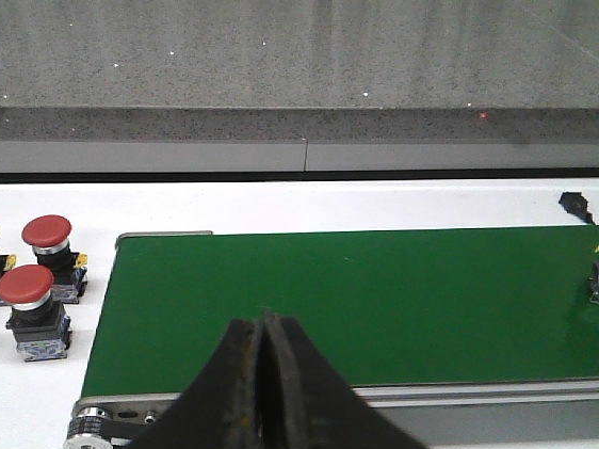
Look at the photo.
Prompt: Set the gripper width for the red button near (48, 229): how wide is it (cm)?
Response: 3.7cm

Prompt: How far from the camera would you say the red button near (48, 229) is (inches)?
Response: 16.9in

